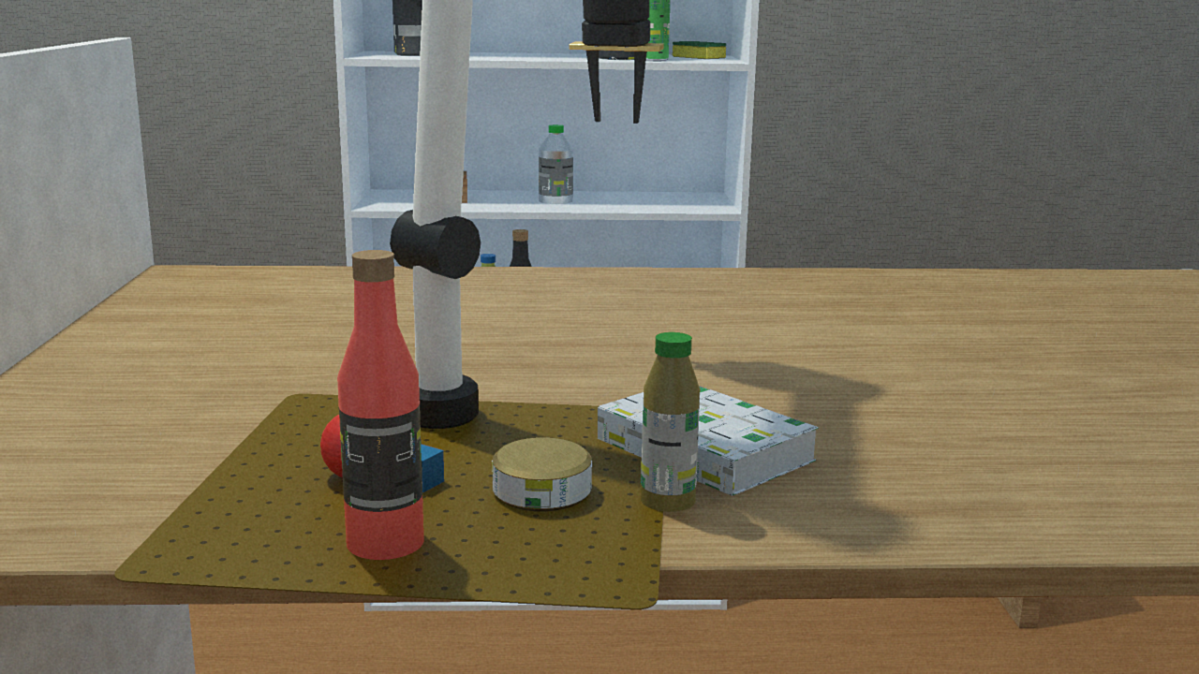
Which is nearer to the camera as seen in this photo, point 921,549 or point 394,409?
point 394,409

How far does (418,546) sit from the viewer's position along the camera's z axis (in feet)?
2.949

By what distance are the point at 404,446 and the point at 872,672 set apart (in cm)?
161.5

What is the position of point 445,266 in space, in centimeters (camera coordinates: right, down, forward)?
(-14.5, -6.7, 109.0)

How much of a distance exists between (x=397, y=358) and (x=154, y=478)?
1.038 ft

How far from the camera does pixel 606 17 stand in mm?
1236

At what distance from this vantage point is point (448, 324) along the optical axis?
3.688 ft

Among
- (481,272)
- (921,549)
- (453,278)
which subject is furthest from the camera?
(481,272)

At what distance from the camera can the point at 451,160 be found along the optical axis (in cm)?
108.5

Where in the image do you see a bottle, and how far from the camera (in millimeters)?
[670, 427], 947 millimeters

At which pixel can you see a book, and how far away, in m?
(725, 439), 1.036 m

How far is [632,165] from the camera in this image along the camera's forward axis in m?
2.386

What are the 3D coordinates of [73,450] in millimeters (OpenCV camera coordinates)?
(-488, 106, 1076)

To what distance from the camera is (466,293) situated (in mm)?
1632

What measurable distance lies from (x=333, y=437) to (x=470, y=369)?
337 millimetres

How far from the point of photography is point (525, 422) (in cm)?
115.8

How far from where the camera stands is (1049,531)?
37.30 inches

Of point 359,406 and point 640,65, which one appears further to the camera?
point 640,65

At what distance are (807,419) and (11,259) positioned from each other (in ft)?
2.943
